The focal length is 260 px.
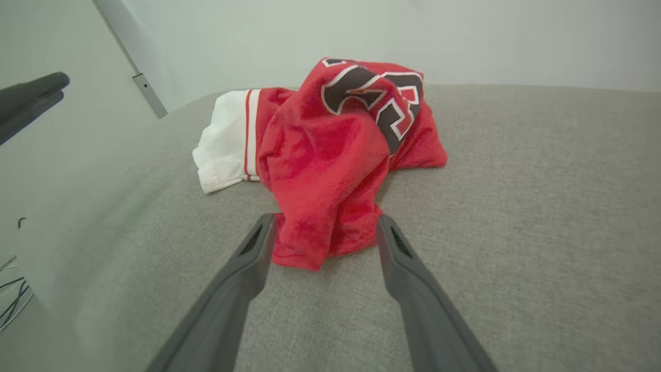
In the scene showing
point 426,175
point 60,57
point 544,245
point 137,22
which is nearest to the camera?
point 544,245

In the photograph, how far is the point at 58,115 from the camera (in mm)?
770

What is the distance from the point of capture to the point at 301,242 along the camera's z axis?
141 mm

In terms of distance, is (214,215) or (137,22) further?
(137,22)

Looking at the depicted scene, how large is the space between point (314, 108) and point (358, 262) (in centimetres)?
10.1

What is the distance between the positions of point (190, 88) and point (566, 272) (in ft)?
4.025

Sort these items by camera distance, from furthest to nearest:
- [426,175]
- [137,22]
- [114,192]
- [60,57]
[137,22] > [60,57] > [114,192] > [426,175]

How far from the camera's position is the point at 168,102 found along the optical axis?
3.858 feet

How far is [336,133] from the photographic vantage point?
0.161 meters

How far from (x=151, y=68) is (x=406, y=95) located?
1278 mm

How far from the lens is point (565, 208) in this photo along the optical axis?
0.506ft

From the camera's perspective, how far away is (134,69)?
94.0 cm

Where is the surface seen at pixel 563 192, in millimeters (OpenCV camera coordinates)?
(156, 4, 163)

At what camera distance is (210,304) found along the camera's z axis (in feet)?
0.225

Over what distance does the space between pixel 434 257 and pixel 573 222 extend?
0.086 m

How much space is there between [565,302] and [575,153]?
132 mm

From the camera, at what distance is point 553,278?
12.6 cm

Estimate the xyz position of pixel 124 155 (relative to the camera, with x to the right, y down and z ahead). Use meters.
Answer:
(-0.310, -0.048, 0.380)

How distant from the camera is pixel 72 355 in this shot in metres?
0.159

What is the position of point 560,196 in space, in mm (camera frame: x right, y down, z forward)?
(152, 6, 162)

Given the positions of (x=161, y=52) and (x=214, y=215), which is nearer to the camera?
(x=214, y=215)

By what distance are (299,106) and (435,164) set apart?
117 mm

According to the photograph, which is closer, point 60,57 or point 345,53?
point 345,53
